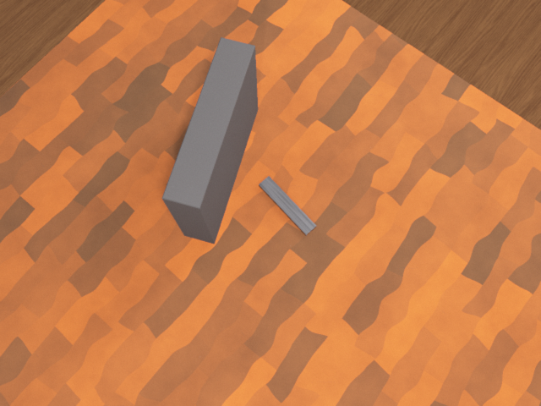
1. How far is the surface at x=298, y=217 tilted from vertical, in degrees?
89
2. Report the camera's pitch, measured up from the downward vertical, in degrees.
18
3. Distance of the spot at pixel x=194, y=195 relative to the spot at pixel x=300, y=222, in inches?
7
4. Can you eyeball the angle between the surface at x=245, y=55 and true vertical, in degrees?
89
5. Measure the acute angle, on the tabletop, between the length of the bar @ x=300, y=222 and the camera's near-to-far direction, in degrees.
42
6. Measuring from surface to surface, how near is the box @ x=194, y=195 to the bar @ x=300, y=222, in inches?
1
